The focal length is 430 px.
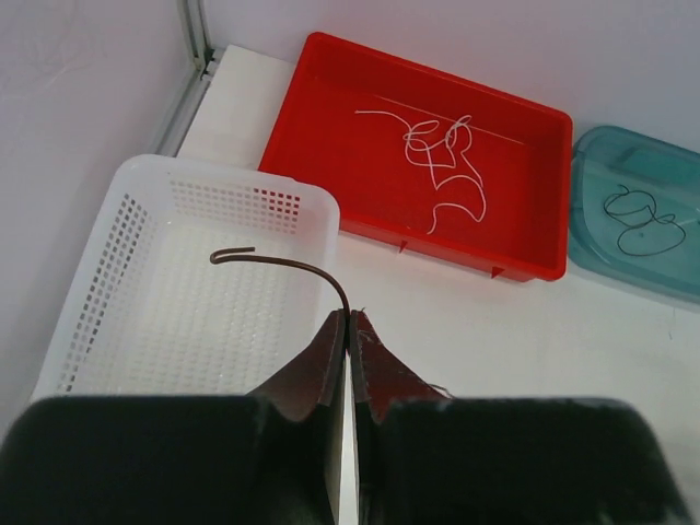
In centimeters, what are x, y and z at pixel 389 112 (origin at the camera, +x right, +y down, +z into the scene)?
(9.0, -27.0, 69.8)

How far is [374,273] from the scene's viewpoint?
61.4 centimetres

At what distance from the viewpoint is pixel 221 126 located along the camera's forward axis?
66.0 centimetres

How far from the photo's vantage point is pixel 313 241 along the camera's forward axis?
1.817ft

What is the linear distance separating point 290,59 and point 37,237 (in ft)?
1.565

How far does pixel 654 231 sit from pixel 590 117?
23.2 cm

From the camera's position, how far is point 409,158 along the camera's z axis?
67.4 centimetres

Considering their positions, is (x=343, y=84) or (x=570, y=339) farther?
(x=343, y=84)

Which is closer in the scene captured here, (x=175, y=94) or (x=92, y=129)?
(x=92, y=129)

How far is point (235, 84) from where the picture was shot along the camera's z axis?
68.8 cm

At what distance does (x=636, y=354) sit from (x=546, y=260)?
0.218m

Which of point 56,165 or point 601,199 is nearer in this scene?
point 56,165

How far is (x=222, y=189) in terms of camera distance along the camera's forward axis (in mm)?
541

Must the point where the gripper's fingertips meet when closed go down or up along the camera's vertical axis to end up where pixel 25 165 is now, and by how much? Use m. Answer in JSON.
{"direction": "up", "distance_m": 0.125}

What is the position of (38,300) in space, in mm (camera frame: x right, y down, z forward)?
(-352, 31, 504)

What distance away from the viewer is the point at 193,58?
71.9 cm

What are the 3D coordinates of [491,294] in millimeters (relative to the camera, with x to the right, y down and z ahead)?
(234, 32, 627)

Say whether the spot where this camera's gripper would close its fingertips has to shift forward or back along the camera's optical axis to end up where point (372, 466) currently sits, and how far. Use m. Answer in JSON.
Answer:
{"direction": "back", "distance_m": 0.101}

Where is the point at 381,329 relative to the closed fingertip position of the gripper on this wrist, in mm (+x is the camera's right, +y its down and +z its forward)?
(64, 62, 441)

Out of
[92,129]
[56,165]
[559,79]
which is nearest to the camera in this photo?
[56,165]

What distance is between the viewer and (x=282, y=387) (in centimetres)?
7.9

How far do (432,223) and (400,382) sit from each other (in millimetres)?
585

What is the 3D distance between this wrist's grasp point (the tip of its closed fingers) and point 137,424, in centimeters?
12.0

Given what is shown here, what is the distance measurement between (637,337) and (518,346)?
205 mm

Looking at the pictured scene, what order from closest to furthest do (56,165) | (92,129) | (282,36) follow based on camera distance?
1. (56,165)
2. (92,129)
3. (282,36)

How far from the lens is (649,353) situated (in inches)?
24.76

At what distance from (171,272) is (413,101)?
1.546 ft
